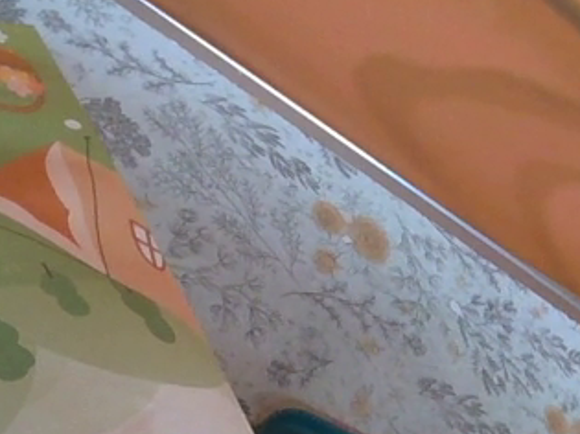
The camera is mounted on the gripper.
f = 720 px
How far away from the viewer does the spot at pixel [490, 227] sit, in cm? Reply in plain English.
Roughly 67 cm from the viewpoint.
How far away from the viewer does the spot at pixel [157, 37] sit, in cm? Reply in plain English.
Roughly 52 cm from the viewpoint.
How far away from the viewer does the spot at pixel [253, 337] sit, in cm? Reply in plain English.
Roughly 45 cm from the viewpoint.
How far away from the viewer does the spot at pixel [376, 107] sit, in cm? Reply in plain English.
Roughly 60 cm from the viewpoint.
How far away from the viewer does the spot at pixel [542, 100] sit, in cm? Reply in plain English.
Roughly 57 cm from the viewpoint.
